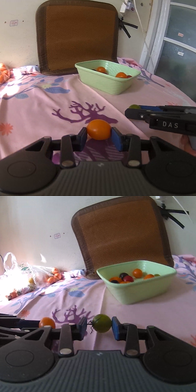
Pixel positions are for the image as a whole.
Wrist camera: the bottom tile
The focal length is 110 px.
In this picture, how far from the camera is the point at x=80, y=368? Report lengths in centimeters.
Roughly 4.4cm.
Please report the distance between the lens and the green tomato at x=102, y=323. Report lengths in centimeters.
Roughly 13.3cm.
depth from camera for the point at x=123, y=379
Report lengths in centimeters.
Roughly 3.7cm.
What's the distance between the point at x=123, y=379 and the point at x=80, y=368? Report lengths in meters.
Roughly 0.020m.
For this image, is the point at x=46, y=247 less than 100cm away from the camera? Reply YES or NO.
YES.
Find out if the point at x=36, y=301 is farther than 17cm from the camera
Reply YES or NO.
YES.
